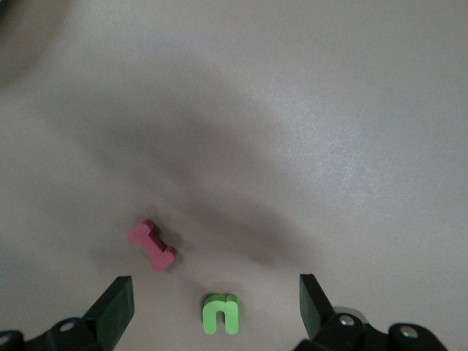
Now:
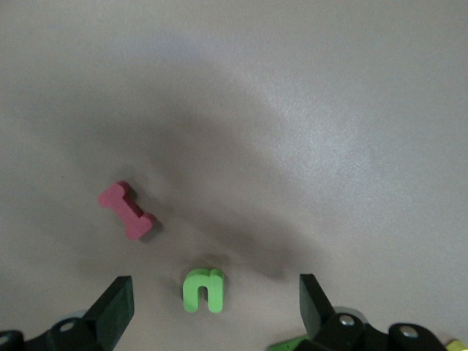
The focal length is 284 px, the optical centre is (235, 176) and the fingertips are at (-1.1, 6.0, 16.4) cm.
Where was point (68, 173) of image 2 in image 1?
[100, 213]
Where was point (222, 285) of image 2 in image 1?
[237, 309]
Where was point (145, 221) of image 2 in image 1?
[168, 254]
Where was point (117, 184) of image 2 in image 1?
[143, 223]
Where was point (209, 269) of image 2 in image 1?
[225, 295]
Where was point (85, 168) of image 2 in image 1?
[115, 209]
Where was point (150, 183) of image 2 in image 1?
[171, 220]
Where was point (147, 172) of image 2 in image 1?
[168, 210]
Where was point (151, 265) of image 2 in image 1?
[174, 293]
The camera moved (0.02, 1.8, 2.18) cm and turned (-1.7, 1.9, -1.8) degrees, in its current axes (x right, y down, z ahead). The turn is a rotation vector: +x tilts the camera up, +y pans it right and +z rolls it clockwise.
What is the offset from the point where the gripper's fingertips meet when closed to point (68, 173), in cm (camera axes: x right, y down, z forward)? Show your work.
In image 1: (100, 213)
Lens distortion: small
Without the rotation = (100, 213) rotated by (1.7, -1.9, 1.8) degrees = (88, 201)
Shift in y = 201 - 173 = 28 px
Pixels from centre = 201 - 176 = 25 px
Depth = (focal length * move down - pixels from centre * move ahead) / shift = (284 * 1.8 - 25 * 2.18) / 28 = (511.2 - 54.5) / 28 = 456.7 / 28 = 16.3 cm
Right of the camera = (x - centre x) * depth / focal length = (68 - 235) * 16.3 / 284 = -9.6 cm
Down from the camera = (y - centre y) * depth / focal length = (173 - 176) * 16.3 / 284 = -0.2 cm
Offset = (right, down, depth) - fingertips = (-9.6, -0.2, 16.3) - (-1.1, 6.0, 16.4) = (-8.5, -6.2, -0.1) cm
If I closed now, would that point be between the fingertips? no
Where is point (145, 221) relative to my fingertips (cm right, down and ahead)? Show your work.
In image 1: (168, 254)
Lens distortion: small
Without the rotation = (168, 254) rotated by (1.7, -1.9, 1.8) degrees = (156, 243)
Shift in y = 243 - 221 = 22 px
Pixels from centre = 243 - 176 = 67 px
Depth = (focal length * move down - pixels from centre * move ahead) / shift = (284 * 1.8 - 67 * 2.18) / 22 = (511.2 - 146.06) / 22 = 365.14 / 22 = 16.6 cm
Right of the camera = (x - centre x) * depth / focal length = (145 - 235) * 16.6 / 284 = -5.3 cm
Down from the camera = (y - centre y) * depth / focal length = (221 - 176) * 16.6 / 284 = 2.6 cm
Offset = (right, down, depth) - fingertips = (-5.3, 2.6, 16.6) - (-1.1, 6.0, 16.4) = (-4.2, -3.4, 0.2) cm
If I closed now, would that point be between the fingertips? no
